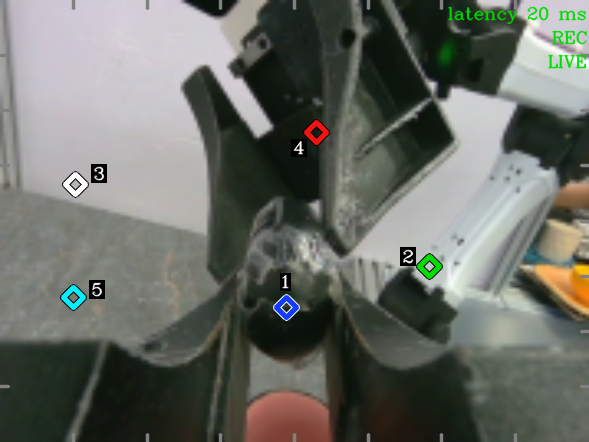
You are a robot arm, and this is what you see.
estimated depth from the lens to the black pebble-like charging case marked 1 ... 9.4 cm.
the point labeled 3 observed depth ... 80.2 cm.
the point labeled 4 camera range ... 21.3 cm.
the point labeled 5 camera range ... 54.1 cm.
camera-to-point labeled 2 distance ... 46.9 cm.
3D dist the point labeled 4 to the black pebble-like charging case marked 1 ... 13.8 cm.
